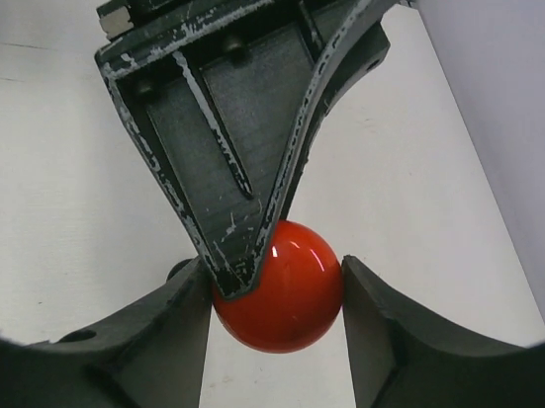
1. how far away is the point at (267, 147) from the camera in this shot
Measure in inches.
4.9 inches
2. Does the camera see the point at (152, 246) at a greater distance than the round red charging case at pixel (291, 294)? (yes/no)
yes
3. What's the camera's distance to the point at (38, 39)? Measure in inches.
15.3 inches
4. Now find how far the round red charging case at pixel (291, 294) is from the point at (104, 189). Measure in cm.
28.3 centimetres
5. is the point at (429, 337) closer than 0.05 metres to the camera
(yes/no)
no
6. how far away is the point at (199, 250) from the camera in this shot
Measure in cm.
12.8 centimetres
